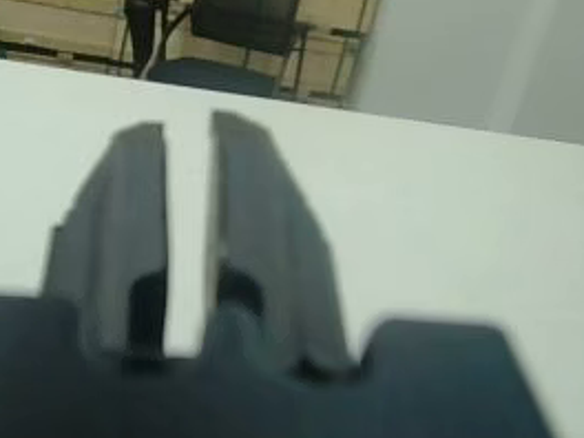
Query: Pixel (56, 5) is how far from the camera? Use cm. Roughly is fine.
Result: 249
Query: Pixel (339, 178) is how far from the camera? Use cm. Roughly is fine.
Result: 51
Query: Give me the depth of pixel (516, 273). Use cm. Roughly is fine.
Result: 41
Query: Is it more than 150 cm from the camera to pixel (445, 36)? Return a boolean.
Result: true
